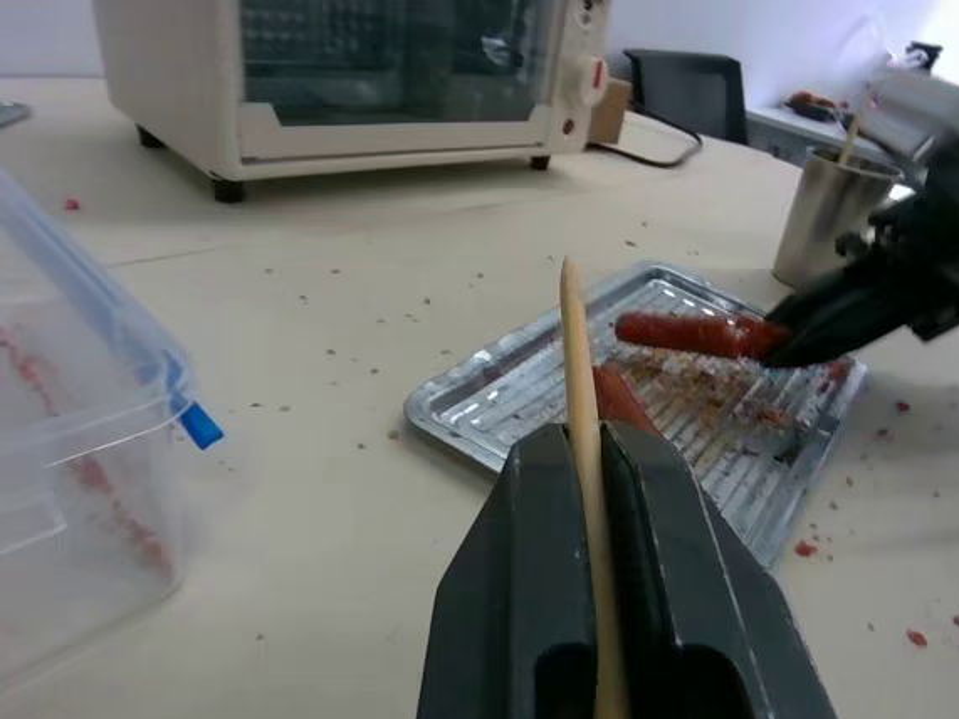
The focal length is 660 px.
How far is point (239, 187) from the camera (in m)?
0.393
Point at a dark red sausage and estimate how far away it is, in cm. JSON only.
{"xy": [729, 336], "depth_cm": 29.2}
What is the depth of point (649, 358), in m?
0.323
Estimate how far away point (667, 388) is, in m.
0.303
